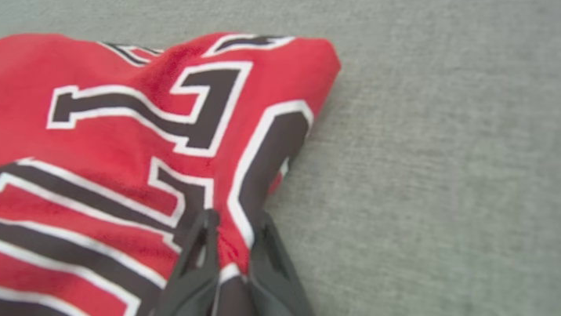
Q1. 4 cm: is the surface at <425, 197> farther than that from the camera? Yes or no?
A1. Yes.

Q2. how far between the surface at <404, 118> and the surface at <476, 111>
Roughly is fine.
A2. 2 cm

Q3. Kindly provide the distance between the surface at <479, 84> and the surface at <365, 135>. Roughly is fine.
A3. Around 4 cm, point to point.

